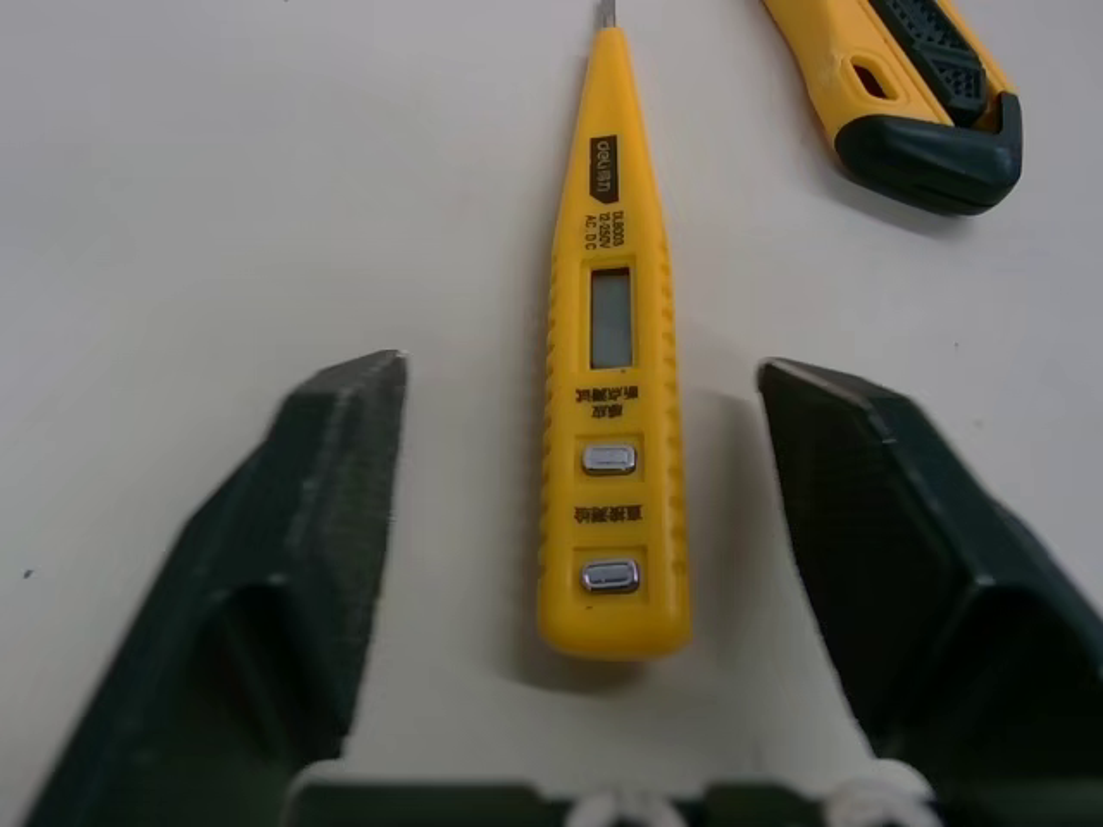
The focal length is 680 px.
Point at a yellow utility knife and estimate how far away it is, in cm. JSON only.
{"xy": [614, 578], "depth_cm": 8.2}
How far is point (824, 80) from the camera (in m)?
0.134
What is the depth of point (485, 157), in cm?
11.9
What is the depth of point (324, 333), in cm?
10.3
